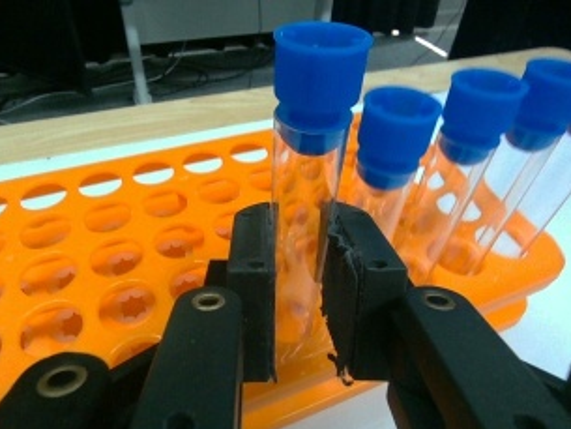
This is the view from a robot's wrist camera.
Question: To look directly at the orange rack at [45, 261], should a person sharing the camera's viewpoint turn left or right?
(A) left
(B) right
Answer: (A)

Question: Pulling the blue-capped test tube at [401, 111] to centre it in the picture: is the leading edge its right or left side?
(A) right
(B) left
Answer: (B)

